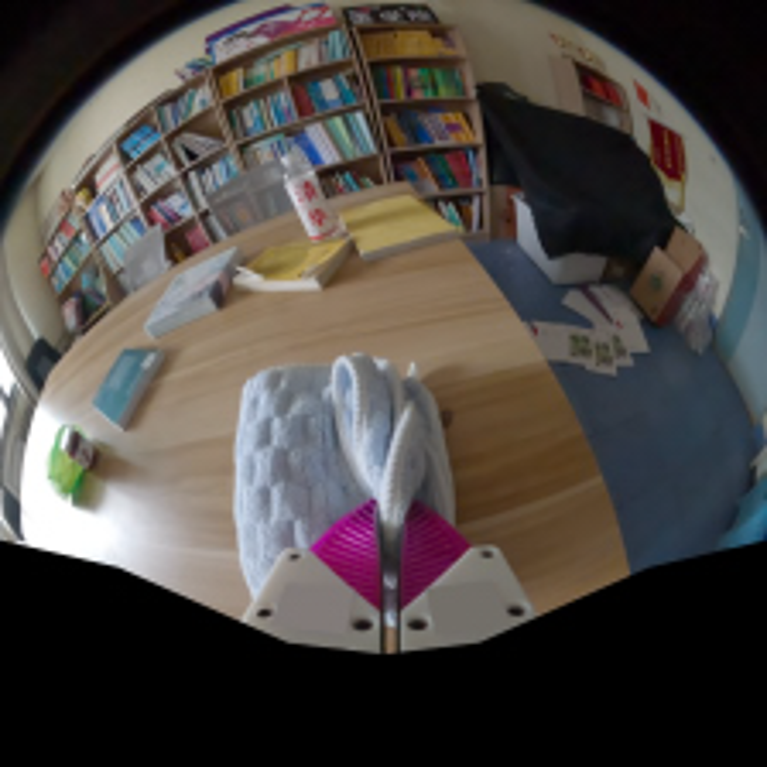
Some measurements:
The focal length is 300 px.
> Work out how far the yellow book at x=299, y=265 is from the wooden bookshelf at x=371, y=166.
around 149.1 cm
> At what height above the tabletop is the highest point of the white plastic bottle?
around 20.1 cm
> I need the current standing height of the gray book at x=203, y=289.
around 4.5 cm
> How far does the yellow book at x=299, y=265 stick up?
around 3.5 cm
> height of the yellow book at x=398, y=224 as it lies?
around 1.8 cm
